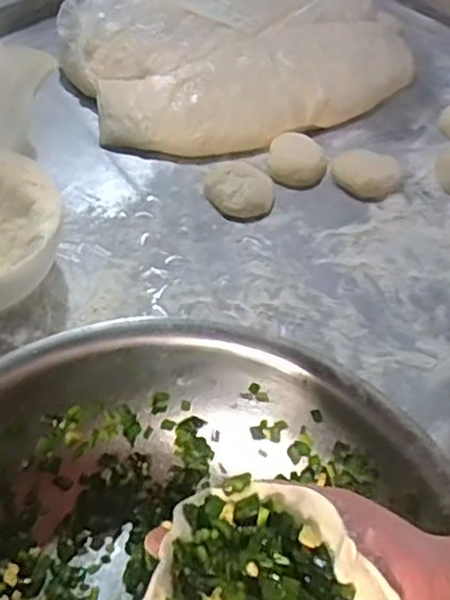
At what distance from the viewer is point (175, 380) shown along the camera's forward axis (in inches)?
19.56

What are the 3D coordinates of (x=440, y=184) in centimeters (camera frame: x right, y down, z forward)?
(23.2, -12.5, 72.5)

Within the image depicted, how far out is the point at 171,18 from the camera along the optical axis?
30.34 inches

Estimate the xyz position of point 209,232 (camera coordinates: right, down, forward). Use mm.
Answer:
(-15, -67, 666)

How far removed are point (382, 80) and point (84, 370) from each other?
1.816ft

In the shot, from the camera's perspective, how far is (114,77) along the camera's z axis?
0.730 m

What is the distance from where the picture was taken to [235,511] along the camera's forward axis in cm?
32.0

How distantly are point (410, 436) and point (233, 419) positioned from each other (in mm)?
129

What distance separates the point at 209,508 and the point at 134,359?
0.578 ft

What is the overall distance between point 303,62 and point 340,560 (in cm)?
61.3

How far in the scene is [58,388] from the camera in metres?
0.477

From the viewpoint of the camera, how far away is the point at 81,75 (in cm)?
76.3

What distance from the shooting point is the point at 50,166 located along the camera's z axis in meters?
0.702

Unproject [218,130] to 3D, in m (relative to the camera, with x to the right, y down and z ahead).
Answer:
(-0.007, -0.184, 0.727)

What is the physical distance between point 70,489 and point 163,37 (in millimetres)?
502

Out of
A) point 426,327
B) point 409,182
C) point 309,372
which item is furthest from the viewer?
point 409,182

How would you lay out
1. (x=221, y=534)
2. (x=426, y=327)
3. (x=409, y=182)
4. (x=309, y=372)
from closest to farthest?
(x=221, y=534)
(x=309, y=372)
(x=426, y=327)
(x=409, y=182)

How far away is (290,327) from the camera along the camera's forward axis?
607 millimetres

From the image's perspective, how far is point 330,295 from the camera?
2.065ft

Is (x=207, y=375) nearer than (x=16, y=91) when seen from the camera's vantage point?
Yes

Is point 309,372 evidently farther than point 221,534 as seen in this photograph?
Yes

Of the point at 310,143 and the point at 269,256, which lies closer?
the point at 269,256

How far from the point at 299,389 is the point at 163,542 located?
0.602 ft
